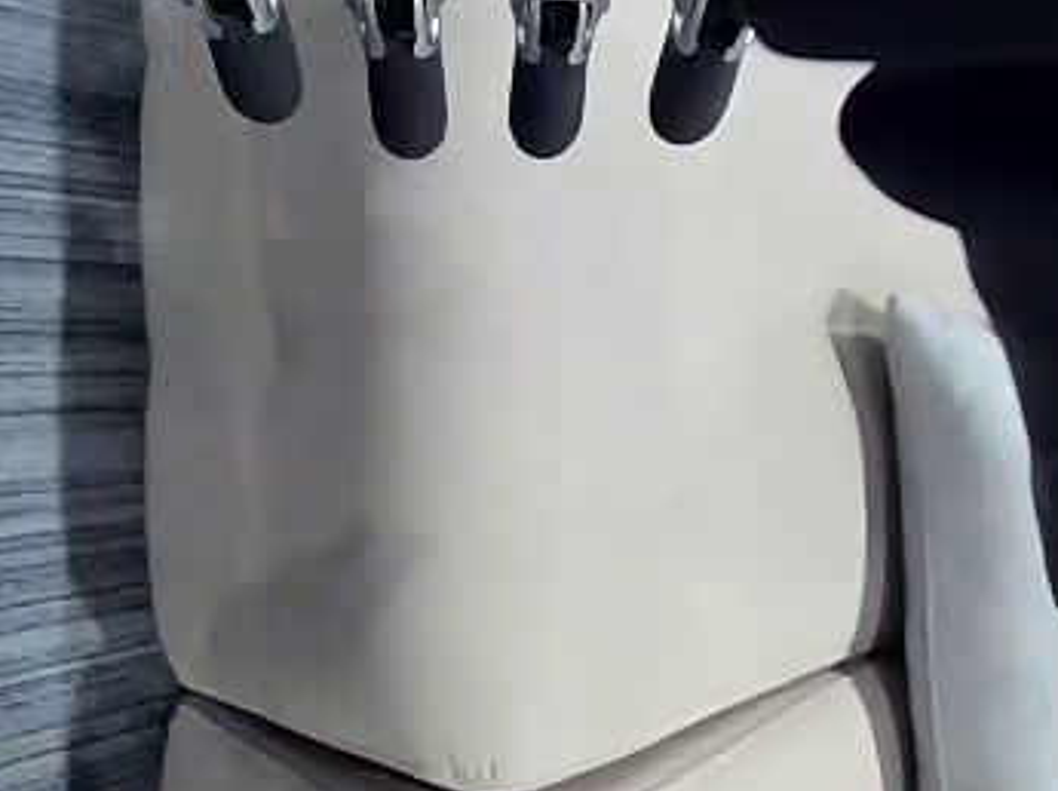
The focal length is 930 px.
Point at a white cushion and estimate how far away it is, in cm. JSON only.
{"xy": [516, 470], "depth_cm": 40.7}
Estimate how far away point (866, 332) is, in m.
0.520
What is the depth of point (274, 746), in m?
0.506
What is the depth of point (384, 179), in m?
0.427
